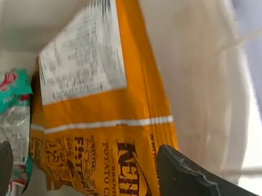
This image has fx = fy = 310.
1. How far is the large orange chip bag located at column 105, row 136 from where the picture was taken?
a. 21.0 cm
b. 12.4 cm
a.
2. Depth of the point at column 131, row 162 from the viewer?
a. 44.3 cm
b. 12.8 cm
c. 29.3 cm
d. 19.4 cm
d.
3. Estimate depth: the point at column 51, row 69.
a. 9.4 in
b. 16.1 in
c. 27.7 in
a.
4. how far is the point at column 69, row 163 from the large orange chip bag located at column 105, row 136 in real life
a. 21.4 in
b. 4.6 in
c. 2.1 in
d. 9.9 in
c.
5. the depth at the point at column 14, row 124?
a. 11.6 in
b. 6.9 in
a.
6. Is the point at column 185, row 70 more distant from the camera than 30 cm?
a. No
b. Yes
b.
